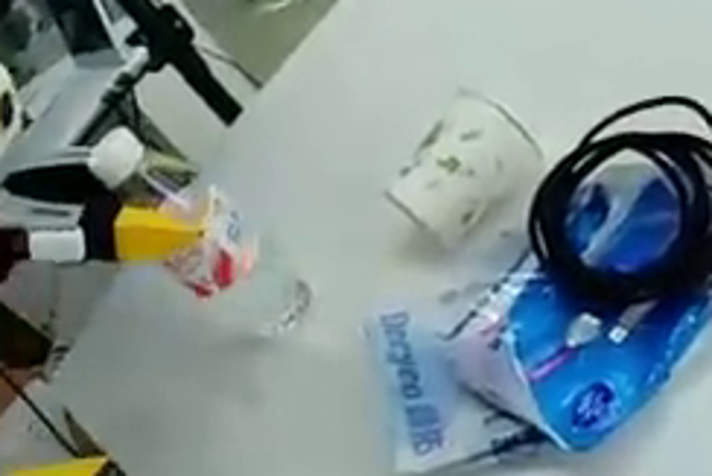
1. After rotating the photo 90 degrees counterclockwise, is the bottle at <229, 270> lower or higher than the cup at <477, 156>? Answer in JSON.
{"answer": "lower"}
2. Measuring in pixels up from the bottom edge of the photo, is the bottle at <229, 270> at a greater height than the cup at <477, 156>? Answer in JSON.
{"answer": "no"}
3. Which way, left or right, would the bottle at <229, 270> travel in the picture if someone kicked it straight at the cup at <477, 156>? Answer in JSON.
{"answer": "right"}
